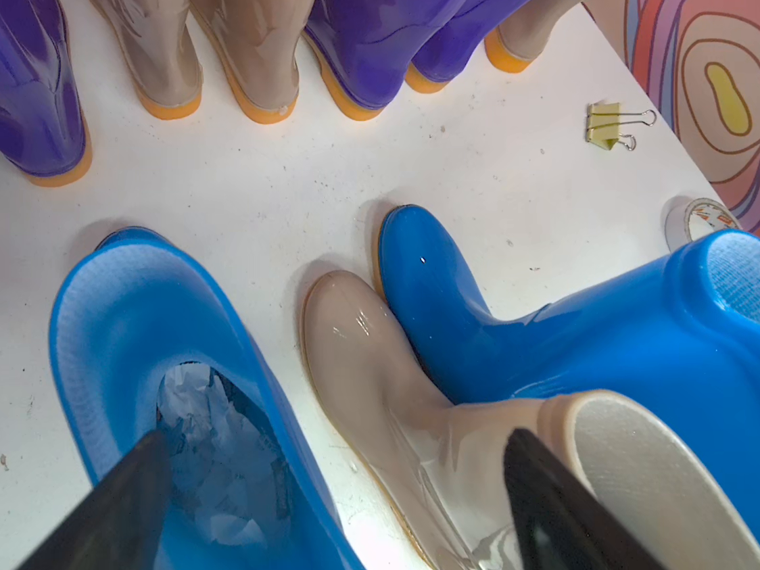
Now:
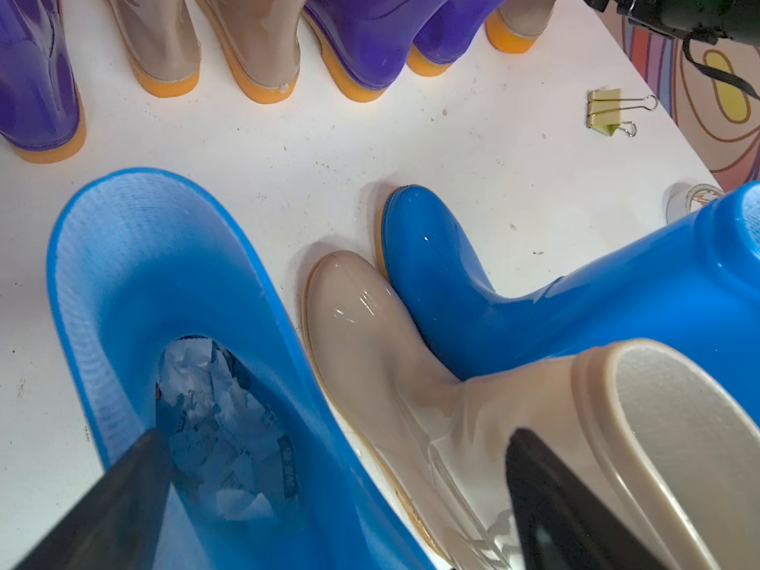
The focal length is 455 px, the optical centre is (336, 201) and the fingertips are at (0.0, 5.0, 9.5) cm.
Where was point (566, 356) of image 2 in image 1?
[539, 396]
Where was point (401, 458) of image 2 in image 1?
[394, 475]
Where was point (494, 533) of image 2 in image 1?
[478, 557]
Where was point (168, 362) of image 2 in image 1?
[168, 387]
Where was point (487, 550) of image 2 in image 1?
[474, 569]
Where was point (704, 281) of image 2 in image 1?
[671, 325]
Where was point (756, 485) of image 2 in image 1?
[712, 527]
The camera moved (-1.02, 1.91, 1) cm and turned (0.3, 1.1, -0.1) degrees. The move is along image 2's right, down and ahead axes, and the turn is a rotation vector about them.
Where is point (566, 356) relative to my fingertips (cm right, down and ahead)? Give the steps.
Same point in image 1: (539, 396)
Lens distortion: small, but non-square pixels can throw off triangulation
Depth ~ 16.3 cm
Right of the camera ~ 8.3 cm
Down from the camera ~ 5.2 cm
From the fingertips = (right, down, depth) - fingertips = (8.3, 5.2, 16.3) - (0.0, 5.0, 9.5) = (8.3, 0.2, 6.8) cm
Would the fingertips close on that exact spot? no
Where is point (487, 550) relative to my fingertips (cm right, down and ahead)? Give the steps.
Same point in image 1: (474, 569)
Lens distortion: small
With the camera's turn undone = (474, 569) rotated by (-0.3, -1.1, 0.1) degrees = (464, 571)
Disparity in x = 464 - 487 = -23 px
Pixels from centre = 464 - 336 = 128 px
Depth = (focal length * move right - pixels from centre * move ahead) / disparity = (455 * (-1.02) - 128 * 1) / (-23) = (-464.1 - 128) / (-23) = -592.1 / (-23) = 25.7 cm
Right of the camera ~ 8.6 cm
Down from the camera ~ 18.6 cm
From the fingertips = (right, down, depth) - fingertips = (8.6, 18.6, 25.7) - (0.0, 5.0, 9.5) = (8.6, 13.6, 16.2) cm
Would the fingertips close on that exact spot? no
